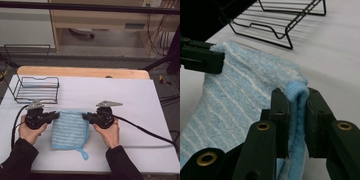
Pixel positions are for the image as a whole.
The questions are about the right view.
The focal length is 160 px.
what depth is the towel at (235, 101) at
Measure in inches. Reply in plain English.
=> The camera depth at the towel at (235, 101) is 6.4 inches.
What's the range from the camera to the point at (208, 72)? Measure in inches. Reply in plain English.
=> The range from the camera to the point at (208, 72) is 7.1 inches.
Is the point at (291, 127) out past 2 inches from the camera?
=> Yes
Quick one: depth of the point at (217, 41)? Measure in inches. Reply in plain English.
=> The point at (217, 41) lies at roughly 17.0 inches from the camera.
For this image, determine the depth of the point at (359, 118). Measure in inches. Reply in plain English.
=> Measured from the camera, the point at (359, 118) is 6.7 inches away.
The point at (337, 133): more than 5.9 inches from the lens or not?
=> No
